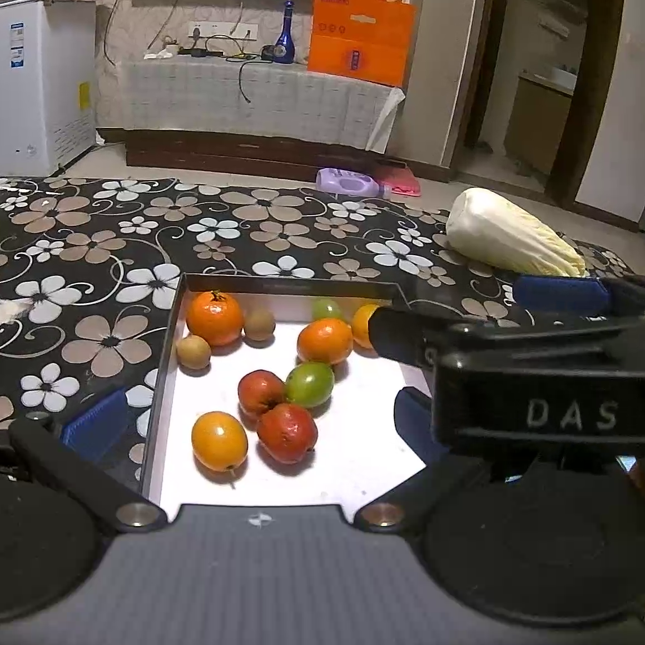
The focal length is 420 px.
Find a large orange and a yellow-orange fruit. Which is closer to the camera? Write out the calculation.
Large orange: pixel (214, 318), depth ≈ 29.6 cm
Yellow-orange fruit: pixel (219, 441), depth ≈ 21.6 cm
Depths: 21.6 < 29.6
Answer: yellow-orange fruit
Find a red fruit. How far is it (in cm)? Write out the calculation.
Location: (261, 393)
Edges: (239, 406), (279, 378)
Apparent size = √((279 - 239)² + (406 - 378)²) = 49 px
Physical size ≈ 3.0 cm
Distance from the camera = focal length × physical size / apparent size = 420 × 3.0 / 49 = 25.7 cm
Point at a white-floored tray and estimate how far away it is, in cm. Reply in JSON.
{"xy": [165, 368], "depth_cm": 25.0}
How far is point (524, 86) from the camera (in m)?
2.67
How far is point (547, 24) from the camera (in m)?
2.31
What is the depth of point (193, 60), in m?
1.61
